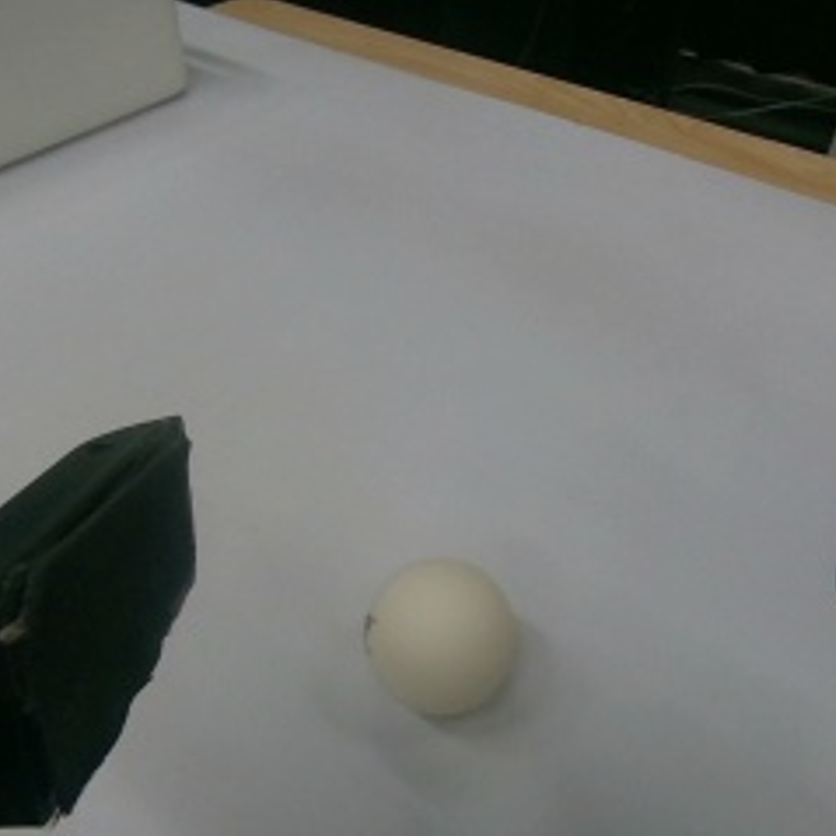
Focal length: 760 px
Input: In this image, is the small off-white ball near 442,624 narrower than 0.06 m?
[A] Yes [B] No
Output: A
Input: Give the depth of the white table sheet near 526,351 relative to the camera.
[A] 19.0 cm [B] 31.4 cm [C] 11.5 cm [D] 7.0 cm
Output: B
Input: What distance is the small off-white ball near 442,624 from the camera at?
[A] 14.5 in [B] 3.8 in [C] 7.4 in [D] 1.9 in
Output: C
